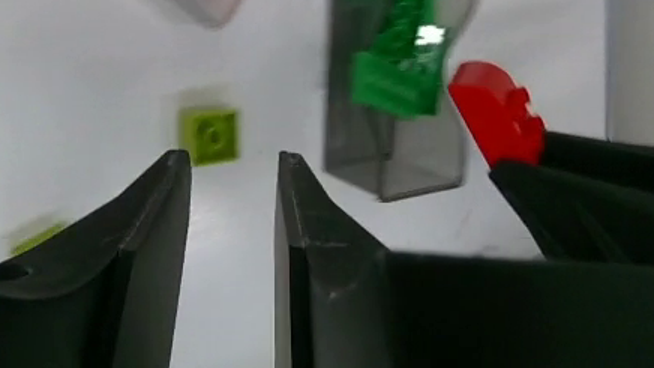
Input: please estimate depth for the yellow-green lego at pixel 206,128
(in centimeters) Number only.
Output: 35.2
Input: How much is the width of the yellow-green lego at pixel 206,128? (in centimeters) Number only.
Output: 3.5
